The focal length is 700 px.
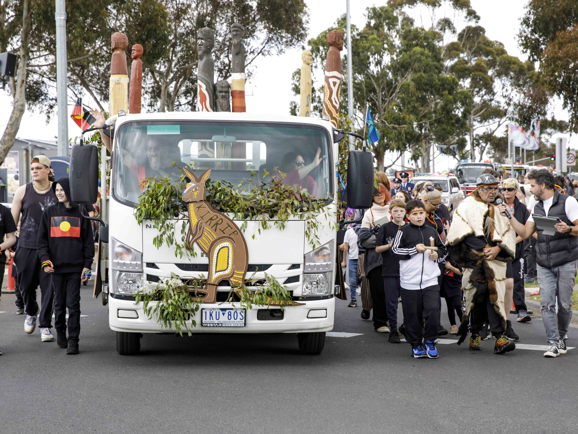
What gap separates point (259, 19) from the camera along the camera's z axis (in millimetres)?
32795

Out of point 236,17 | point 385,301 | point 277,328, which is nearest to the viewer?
point 277,328

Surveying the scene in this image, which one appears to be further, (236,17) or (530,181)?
(236,17)

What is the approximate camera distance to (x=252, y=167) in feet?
22.0

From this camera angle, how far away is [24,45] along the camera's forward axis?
967 inches

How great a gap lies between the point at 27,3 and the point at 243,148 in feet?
67.6

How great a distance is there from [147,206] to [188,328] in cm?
118

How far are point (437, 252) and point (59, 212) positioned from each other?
390cm

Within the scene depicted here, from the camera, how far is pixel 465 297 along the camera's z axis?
773 centimetres

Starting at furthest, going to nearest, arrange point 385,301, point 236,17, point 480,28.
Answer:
point 480,28, point 236,17, point 385,301

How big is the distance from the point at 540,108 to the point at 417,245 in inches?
1042

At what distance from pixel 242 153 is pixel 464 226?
2452mm

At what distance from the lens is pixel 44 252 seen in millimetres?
7094

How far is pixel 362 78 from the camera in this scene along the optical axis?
42796 millimetres

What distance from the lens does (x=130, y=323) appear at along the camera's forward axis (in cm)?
638

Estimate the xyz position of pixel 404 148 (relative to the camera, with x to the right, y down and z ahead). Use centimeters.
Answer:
(693, -410, 4171)

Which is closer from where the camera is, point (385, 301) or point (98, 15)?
point (385, 301)

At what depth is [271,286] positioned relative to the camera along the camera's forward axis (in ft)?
20.8

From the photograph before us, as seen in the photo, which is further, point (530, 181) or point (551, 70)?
point (551, 70)

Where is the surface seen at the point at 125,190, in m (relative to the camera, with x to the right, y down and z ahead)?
(-1.53, -0.24, 6.47)

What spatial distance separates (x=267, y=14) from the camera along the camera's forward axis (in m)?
32.6

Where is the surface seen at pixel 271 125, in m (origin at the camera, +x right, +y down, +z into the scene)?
(-0.17, -0.89, 6.81)

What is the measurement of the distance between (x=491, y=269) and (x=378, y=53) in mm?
36660
